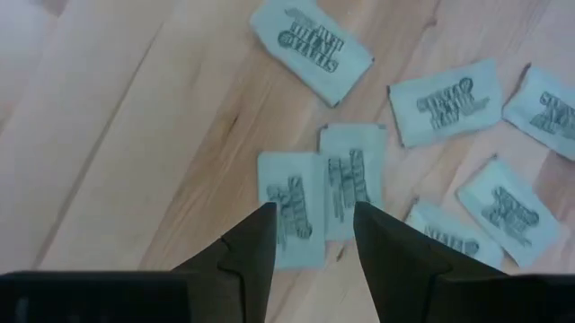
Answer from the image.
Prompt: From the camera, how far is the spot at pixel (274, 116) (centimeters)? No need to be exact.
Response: 15 cm.

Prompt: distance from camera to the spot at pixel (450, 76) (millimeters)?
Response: 156 mm.

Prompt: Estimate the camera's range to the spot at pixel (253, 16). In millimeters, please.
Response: 146 mm.

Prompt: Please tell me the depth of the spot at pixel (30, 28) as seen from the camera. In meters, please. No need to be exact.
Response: 0.14 m.

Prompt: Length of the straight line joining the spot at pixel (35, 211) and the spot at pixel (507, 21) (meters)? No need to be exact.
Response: 0.27 m.

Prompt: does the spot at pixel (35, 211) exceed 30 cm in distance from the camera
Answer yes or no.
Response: No.

